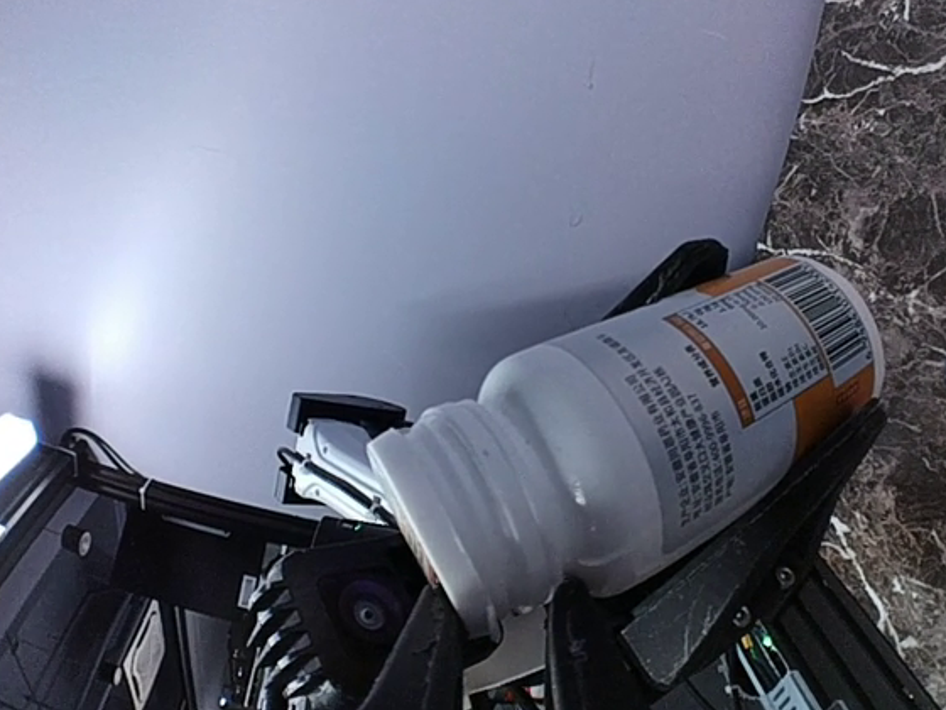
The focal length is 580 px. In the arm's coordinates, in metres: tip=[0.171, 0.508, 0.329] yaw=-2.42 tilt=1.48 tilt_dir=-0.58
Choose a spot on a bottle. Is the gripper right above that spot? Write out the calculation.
Bottle: pixel (610, 445)
Going straight down, the gripper lands: right of the image
Gap right in the image ≈ 0.023 m, after correcting for the viewing angle (in raw pixels, the point is left of the landing spot)
Gap up in the image ≈ 0.022 m
Image right, in the arm's axes = (cos(yaw), sin(yaw)) = (cos(-2.42), sin(-2.42)) = (-0.751, -0.661)
Image up, in the arm's axes = (-sin(yaw), cos(yaw)) = (0.661, -0.751)
Move = gap right × image right + gap up × image up = 0.023 × (-0.751, -0.661) + 0.022 × (0.661, -0.751) = (-0.003, -0.032) m
Goal = tip + move = (0.171, 0.508) + (-0.003, -0.032) = (0.168, 0.476) m
Distance to move = √((-0.003)² + (-0.032)²) = 0.032 m
Lined up (within 0.02 m)? 0.032 ≥ 0.02, so no
